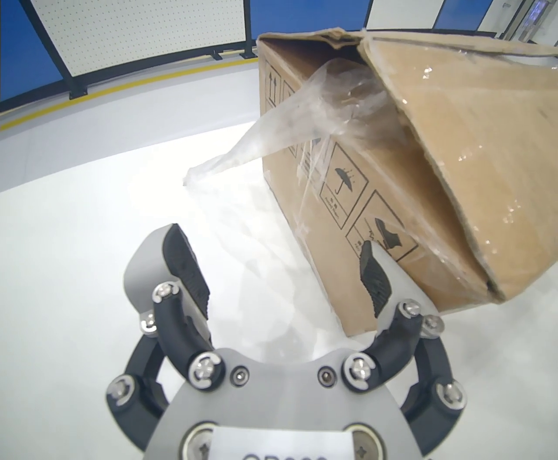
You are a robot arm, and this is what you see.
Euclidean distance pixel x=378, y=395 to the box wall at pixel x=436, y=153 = 9.0 cm.
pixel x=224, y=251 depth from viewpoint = 24.5 cm.
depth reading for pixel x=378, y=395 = 5.6 cm.
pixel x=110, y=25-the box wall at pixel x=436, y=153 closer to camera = The box wall at pixel x=436, y=153.
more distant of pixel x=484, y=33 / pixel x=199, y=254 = Pixel x=484, y=33.
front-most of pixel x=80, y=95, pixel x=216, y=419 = Pixel x=216, y=419.
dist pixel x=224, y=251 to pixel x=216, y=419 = 20.0 cm.
